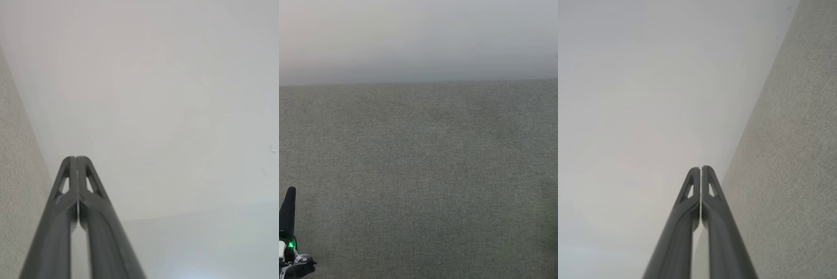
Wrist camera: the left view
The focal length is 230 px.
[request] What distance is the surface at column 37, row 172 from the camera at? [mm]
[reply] about 395 mm
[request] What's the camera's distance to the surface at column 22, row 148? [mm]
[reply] about 337 mm
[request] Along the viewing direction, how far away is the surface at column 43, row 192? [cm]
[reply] about 41.2 cm
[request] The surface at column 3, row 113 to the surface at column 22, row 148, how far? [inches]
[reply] about 2.7 in
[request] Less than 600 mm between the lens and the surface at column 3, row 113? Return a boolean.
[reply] true
